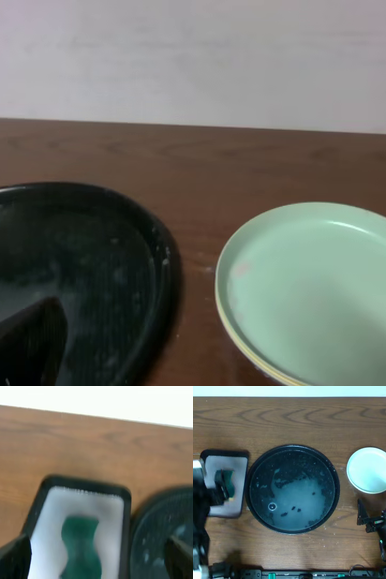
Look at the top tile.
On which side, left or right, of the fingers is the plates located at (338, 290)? Right
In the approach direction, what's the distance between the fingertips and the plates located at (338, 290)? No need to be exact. 16 cm
